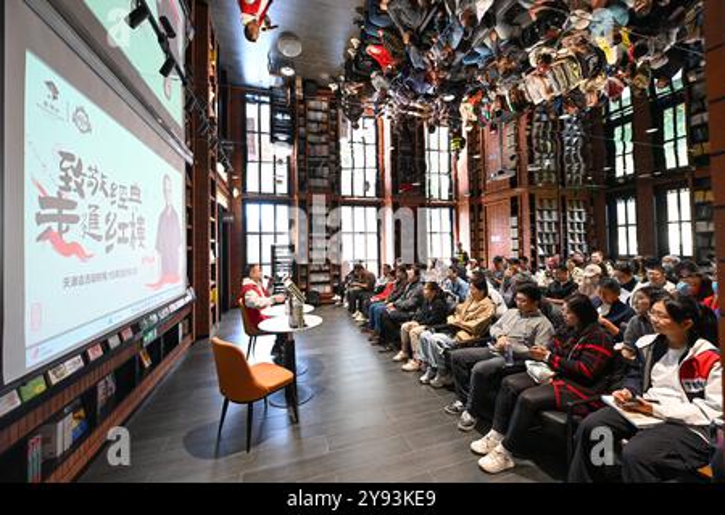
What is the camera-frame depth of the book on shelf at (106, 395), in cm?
231.2
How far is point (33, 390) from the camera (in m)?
1.391
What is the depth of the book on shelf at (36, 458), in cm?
154.5
